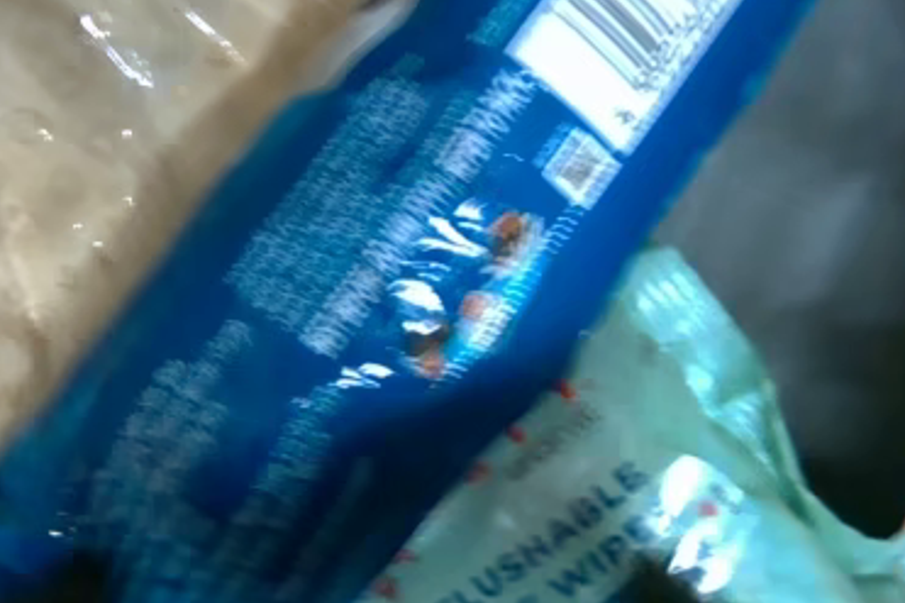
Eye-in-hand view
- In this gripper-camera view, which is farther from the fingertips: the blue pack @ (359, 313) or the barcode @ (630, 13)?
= barcode
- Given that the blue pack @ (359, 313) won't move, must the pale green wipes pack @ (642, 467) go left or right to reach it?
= left
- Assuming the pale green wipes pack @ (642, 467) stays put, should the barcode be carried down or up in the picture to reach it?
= down
